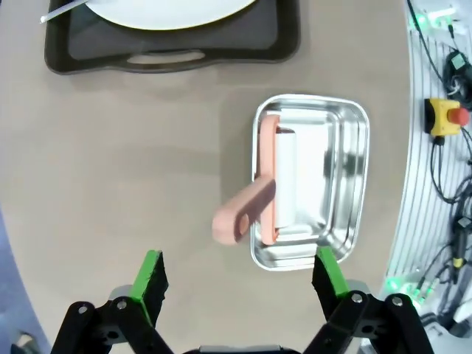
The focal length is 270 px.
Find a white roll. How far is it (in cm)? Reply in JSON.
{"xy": [285, 138], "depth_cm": 25.9}
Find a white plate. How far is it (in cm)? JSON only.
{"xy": [158, 15], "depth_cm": 23.7}
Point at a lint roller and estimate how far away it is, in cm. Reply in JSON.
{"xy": [268, 199], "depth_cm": 23.2}
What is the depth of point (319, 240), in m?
0.330
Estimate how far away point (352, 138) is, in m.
0.285
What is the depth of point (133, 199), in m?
0.305
